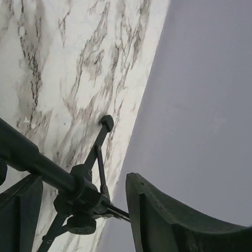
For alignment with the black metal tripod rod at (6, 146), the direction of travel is left.
